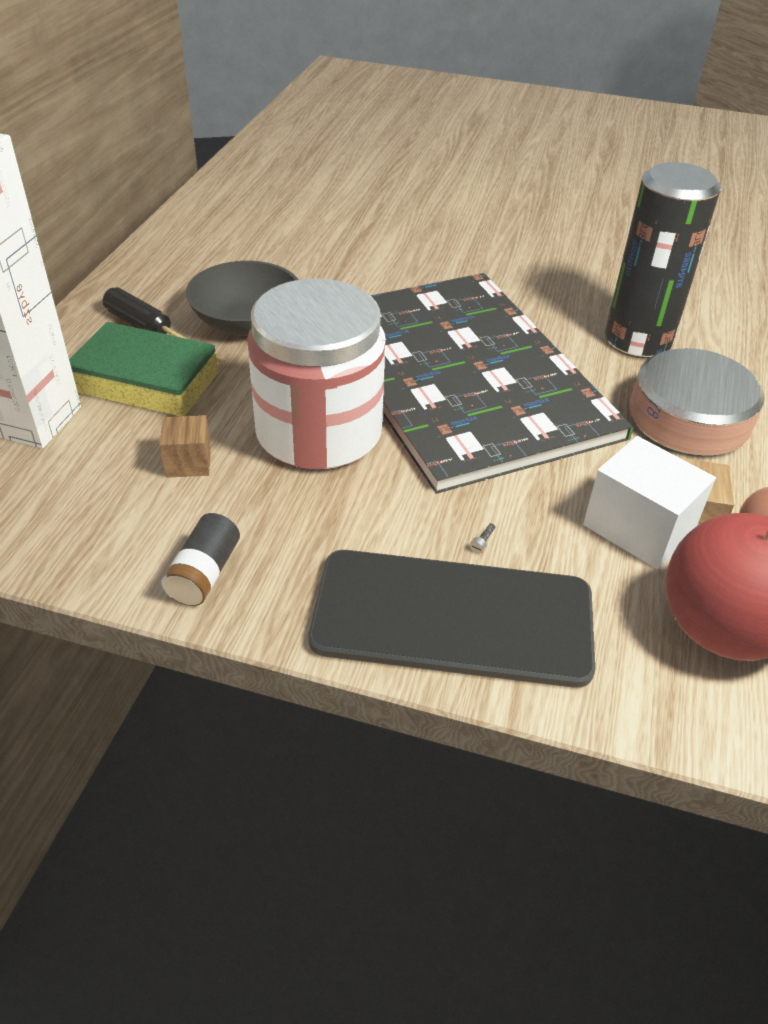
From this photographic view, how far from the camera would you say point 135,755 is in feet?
4.800

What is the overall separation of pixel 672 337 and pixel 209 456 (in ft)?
1.182

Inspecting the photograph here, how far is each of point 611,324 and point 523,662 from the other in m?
0.326

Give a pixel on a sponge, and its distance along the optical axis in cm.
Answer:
(144, 368), 61.4 cm

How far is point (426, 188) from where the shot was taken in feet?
2.899

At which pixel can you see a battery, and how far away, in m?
(201,559), 0.491 m

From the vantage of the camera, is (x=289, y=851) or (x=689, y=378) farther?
(x=289, y=851)

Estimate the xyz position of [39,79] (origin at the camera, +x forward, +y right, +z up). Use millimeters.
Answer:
(938, -364, 457)

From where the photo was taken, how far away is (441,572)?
512 millimetres

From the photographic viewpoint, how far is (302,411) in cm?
54.3

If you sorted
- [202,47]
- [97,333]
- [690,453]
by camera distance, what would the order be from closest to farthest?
[690,453] → [97,333] → [202,47]

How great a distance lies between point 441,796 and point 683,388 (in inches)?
39.16

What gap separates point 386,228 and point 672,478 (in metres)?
0.423

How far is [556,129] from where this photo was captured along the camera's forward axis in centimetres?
100.0

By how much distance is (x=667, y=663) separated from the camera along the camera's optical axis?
481 mm

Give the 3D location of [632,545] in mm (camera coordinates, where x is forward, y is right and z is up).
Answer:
(534, 149, -20)

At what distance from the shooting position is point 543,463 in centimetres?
59.4

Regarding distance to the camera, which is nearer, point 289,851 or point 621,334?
point 621,334

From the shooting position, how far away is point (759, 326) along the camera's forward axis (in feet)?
2.371
